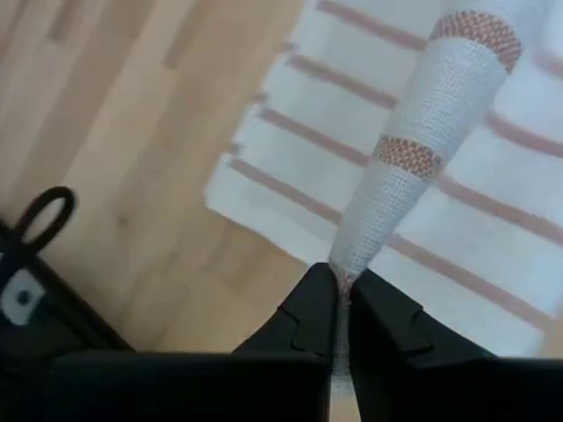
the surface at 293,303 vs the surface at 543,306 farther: The surface at 543,306
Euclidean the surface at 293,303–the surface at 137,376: 1.7 in
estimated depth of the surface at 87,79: 11.0 in
